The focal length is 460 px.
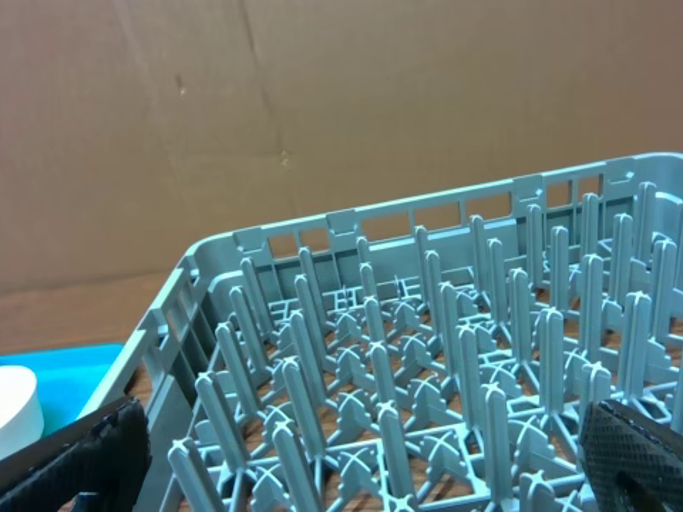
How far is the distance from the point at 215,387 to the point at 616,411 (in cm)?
24.7

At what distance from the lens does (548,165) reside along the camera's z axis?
1.940ft

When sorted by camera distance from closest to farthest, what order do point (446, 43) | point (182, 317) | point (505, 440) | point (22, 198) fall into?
point (505, 440) < point (182, 317) < point (446, 43) < point (22, 198)

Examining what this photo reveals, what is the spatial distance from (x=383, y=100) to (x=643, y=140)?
1.116 ft

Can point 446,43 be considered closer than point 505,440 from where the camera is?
No

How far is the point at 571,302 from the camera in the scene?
1.348 feet

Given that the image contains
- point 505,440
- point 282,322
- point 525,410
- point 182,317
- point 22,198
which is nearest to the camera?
point 505,440

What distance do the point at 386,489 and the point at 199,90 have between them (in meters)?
0.50

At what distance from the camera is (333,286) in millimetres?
498

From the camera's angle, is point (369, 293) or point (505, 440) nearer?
point (505, 440)

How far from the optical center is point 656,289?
0.33 metres

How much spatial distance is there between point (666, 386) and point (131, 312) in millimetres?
564

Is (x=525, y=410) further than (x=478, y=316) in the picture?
No

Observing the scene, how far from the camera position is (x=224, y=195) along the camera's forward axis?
0.64m

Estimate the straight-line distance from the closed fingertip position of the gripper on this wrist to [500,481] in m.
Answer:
0.20

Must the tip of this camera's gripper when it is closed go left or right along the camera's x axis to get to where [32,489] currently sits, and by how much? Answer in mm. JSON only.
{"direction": "left", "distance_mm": 47}

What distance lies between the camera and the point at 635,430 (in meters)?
0.08

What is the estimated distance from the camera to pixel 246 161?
614 mm

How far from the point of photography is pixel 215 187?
2.077 feet

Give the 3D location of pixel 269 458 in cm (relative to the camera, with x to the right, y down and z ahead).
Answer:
(-4.8, 13.7, 31.6)

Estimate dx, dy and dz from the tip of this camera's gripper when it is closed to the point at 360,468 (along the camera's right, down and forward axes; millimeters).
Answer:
(7, 96, 188)

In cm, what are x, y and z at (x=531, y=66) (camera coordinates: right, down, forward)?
(23.0, -22.9, 54.3)

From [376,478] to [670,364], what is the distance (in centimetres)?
21.7

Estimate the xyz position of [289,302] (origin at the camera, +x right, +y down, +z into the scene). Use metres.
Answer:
(-0.054, 0.049, 0.493)

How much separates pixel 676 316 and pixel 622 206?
0.12 meters

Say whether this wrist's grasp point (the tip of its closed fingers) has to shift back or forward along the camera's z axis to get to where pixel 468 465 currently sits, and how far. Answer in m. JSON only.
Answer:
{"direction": "forward", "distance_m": 0.182}

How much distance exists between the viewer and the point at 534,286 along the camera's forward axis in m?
0.44
